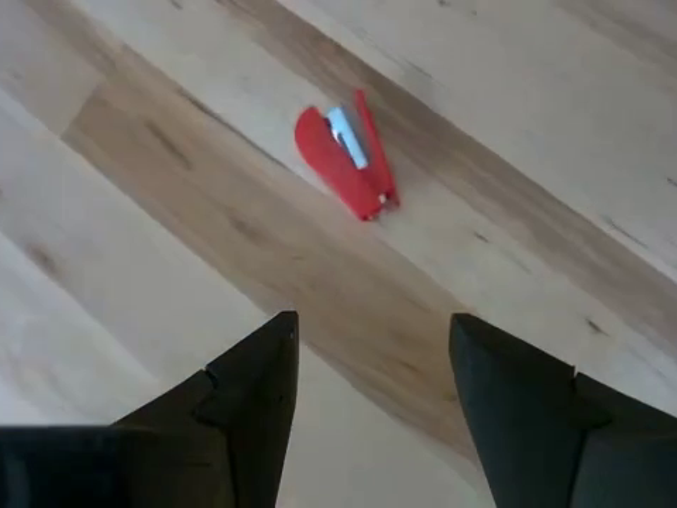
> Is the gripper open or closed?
It's open.
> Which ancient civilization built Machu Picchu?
The Inca.
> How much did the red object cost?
The photo can't show that.
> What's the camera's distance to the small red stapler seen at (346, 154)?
5.4 inches
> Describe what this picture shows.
A small red stapler-like object with a pale blue-grey part lies on a wood-plank surface, with two dark gripper fingers in the foreground.
